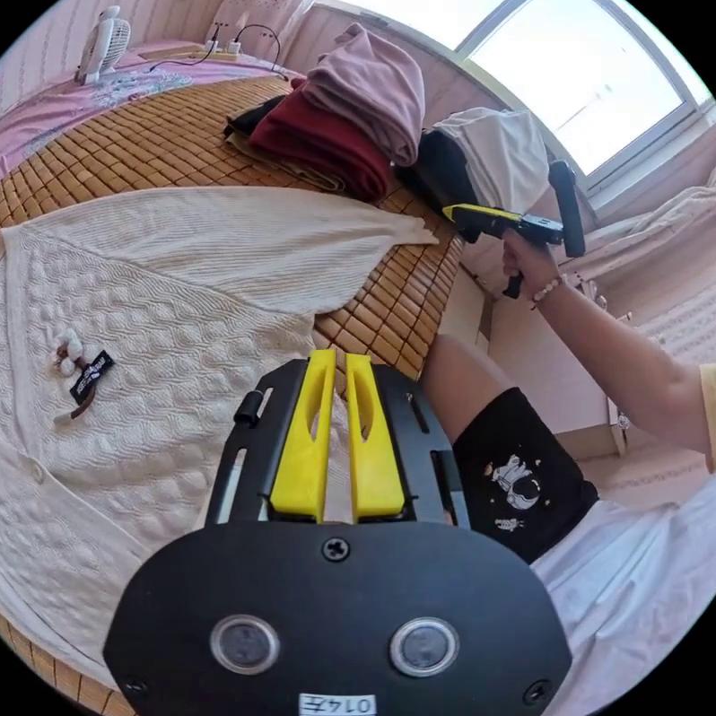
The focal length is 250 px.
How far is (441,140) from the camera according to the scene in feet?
1.204

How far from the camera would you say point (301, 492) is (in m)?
0.063

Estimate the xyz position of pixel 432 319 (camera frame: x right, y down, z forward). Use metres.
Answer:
(0.107, -0.055, 0.355)

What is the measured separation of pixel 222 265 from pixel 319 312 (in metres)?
0.112

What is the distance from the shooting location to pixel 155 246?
19.3 centimetres

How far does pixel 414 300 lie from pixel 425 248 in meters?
0.133

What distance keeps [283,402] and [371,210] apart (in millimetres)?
373

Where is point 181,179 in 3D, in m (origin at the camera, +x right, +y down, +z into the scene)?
(-0.232, -0.236, 0.233)

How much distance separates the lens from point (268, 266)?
243mm

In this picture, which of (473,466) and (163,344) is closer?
(163,344)

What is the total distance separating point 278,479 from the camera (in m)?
0.065

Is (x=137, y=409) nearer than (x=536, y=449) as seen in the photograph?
Yes

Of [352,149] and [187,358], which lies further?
[352,149]

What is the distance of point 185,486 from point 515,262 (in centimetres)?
43.1

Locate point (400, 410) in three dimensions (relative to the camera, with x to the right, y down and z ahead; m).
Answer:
(0.015, 0.019, 0.089)

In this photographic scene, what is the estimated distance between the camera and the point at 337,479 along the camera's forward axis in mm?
215

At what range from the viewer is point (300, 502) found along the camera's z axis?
60 millimetres

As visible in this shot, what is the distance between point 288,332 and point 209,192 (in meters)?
0.215

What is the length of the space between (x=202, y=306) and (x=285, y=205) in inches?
7.02

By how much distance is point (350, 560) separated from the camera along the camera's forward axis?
45 mm

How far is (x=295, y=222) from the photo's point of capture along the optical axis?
0.281m

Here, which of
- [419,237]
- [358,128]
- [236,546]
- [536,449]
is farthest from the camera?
[419,237]

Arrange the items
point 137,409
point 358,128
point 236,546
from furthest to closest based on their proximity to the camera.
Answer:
point 358,128 → point 137,409 → point 236,546
